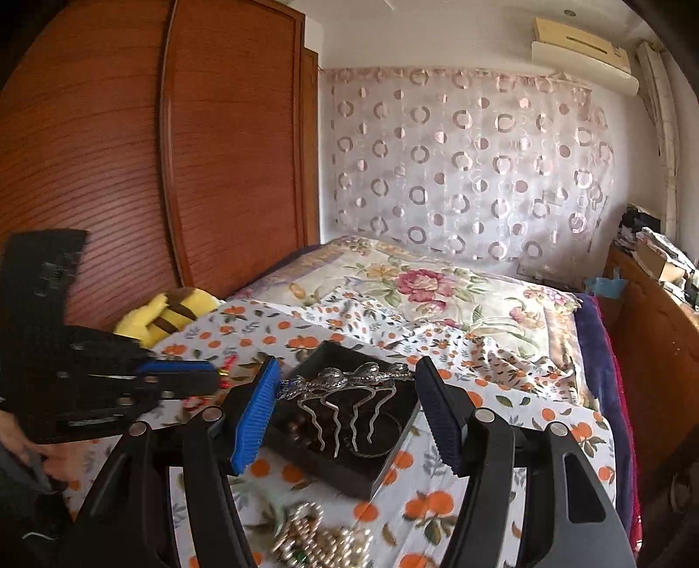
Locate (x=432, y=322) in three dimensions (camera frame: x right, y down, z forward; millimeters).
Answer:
(283, 92, 876)

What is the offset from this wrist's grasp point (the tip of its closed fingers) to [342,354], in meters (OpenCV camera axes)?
(-0.007, 0.030, 0.167)

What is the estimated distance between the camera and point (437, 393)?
9.1 cm

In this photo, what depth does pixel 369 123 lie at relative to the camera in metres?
1.82

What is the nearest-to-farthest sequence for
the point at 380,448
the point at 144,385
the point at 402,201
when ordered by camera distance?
1. the point at 144,385
2. the point at 380,448
3. the point at 402,201

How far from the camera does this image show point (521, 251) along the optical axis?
1693 millimetres

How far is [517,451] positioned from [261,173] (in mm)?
1234

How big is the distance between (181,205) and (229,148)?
0.989ft

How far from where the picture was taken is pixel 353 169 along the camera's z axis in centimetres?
207.0

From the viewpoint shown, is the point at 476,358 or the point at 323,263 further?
the point at 323,263

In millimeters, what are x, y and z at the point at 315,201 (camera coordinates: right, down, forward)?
(-288, -825, 2273)

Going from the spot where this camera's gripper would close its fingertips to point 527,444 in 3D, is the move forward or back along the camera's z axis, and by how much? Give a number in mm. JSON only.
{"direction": "back", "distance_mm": 67}

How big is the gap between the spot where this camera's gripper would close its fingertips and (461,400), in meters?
0.06

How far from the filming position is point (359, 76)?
65.18 inches

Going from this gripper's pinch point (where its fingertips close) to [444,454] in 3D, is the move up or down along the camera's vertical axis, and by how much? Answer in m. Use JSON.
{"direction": "down", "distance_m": 0.017}

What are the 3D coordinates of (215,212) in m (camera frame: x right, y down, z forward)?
(-0.507, -0.315, 0.907)

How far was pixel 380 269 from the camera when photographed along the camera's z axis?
1261mm

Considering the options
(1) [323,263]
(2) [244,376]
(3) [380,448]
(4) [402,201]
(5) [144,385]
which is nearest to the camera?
(5) [144,385]

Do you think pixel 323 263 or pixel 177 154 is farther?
pixel 323 263

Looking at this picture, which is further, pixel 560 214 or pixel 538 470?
pixel 560 214

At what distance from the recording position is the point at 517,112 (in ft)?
4.12

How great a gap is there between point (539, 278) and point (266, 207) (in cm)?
190.3

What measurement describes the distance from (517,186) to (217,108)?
1.85 metres

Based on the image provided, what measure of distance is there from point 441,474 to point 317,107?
2508 mm

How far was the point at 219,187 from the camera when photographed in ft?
2.91

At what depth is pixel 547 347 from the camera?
72.7 cm

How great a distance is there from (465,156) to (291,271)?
1.49 meters
